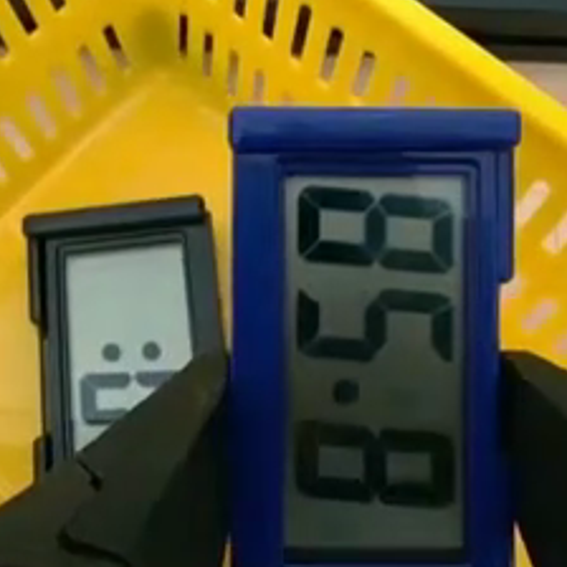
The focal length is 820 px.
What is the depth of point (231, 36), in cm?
15.7
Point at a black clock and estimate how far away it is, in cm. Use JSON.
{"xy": [122, 335], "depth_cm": 14.6}
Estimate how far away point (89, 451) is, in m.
0.08
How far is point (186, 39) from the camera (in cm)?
17.5
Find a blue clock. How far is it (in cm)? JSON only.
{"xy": [373, 373], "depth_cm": 9.8}
